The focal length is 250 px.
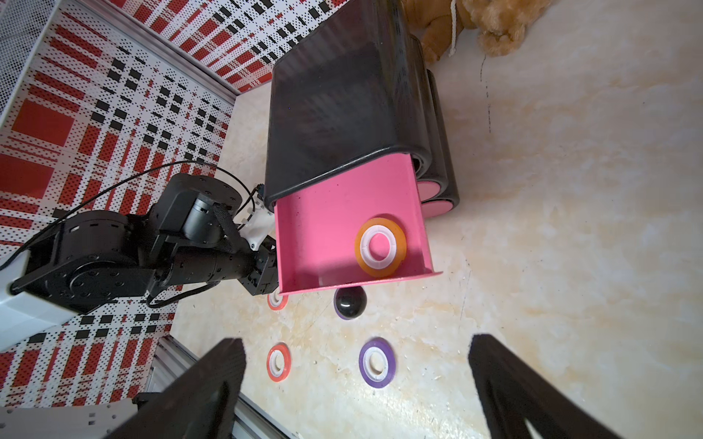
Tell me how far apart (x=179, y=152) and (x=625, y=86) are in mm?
939

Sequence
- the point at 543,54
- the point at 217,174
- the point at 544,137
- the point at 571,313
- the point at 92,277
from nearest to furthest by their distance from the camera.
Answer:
the point at 92,277
the point at 571,313
the point at 544,137
the point at 543,54
the point at 217,174

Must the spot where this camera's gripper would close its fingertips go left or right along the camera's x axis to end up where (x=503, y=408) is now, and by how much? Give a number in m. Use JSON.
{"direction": "right", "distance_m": 0.048}

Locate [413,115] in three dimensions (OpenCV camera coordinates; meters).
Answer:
(0.056, -0.087, 0.227)

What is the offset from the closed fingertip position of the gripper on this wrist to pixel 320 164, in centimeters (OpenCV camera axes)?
(-3.3, -9.8, 14.7)

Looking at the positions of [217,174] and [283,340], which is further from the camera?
[217,174]

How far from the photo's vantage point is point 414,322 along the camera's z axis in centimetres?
33.6

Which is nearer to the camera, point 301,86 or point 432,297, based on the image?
point 301,86

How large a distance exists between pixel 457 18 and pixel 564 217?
316mm

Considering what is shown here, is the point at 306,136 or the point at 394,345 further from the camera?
the point at 394,345

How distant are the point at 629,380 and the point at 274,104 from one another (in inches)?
17.99

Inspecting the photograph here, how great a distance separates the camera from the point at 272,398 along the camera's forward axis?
16.98 inches

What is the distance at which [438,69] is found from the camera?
0.418m

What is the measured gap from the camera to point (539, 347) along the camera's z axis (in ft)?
0.854

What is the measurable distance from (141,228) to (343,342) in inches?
11.84

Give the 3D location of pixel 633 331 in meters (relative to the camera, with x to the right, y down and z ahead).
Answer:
(0.259, 0.101, 0.227)

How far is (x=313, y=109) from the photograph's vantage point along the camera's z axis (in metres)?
0.271

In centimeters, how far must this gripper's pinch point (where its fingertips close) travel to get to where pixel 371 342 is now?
29.2

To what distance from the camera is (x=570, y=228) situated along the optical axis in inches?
10.65

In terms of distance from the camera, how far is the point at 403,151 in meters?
0.213

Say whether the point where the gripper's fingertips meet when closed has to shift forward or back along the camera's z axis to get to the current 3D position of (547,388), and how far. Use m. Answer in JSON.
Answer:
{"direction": "back", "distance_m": 0.026}

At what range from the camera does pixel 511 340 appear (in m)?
0.275

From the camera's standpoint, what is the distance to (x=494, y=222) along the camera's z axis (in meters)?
0.313

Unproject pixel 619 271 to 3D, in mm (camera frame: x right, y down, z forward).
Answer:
(262, 51, 242)

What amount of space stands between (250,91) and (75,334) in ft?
2.429

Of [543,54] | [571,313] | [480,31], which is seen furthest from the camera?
[480,31]

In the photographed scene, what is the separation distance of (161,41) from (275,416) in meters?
0.894
